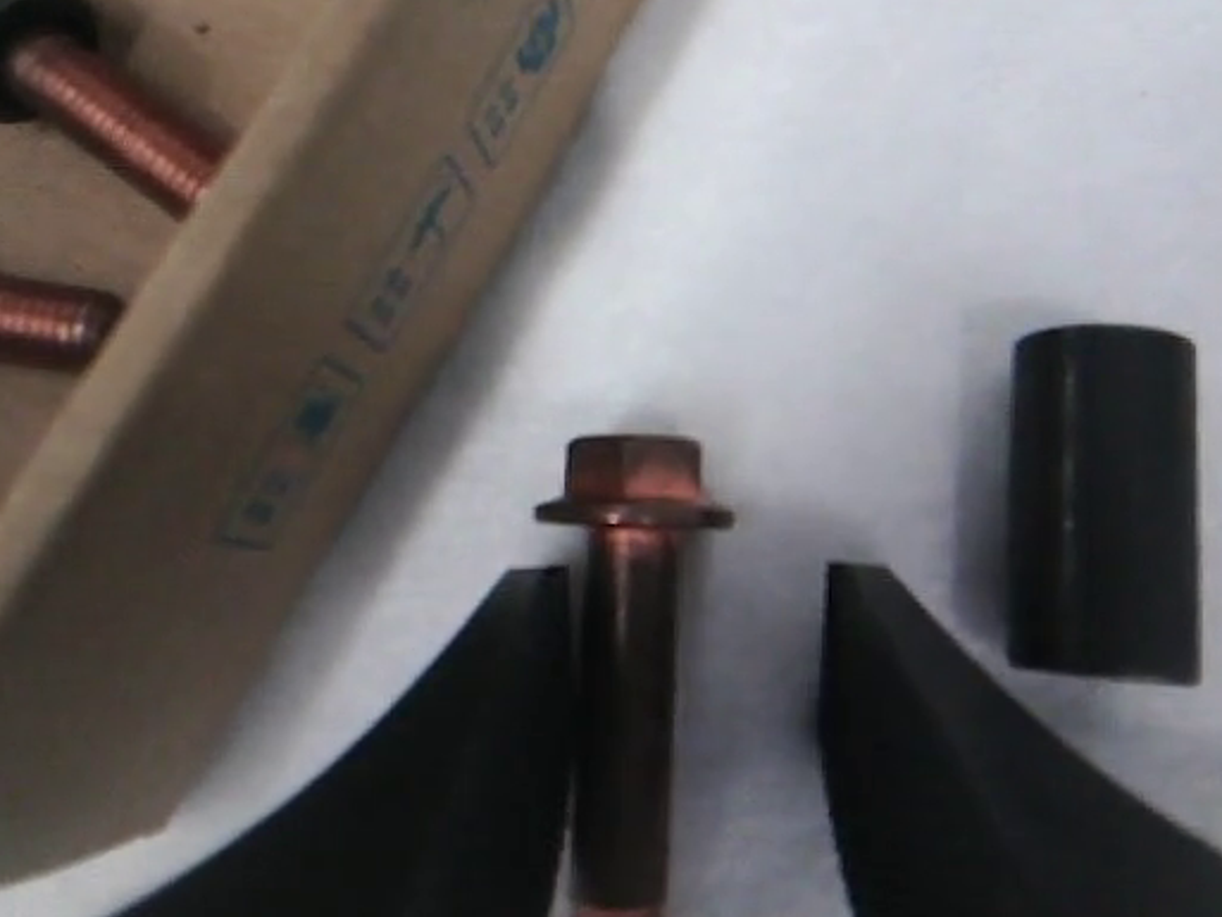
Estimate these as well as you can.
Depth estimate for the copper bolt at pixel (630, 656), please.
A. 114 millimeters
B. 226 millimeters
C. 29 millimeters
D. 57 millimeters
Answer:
A. 114 millimeters
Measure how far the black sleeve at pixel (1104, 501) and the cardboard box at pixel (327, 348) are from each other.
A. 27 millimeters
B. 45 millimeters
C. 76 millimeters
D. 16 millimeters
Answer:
C. 76 millimeters
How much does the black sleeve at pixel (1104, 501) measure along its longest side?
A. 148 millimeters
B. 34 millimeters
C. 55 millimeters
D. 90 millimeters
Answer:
B. 34 millimeters
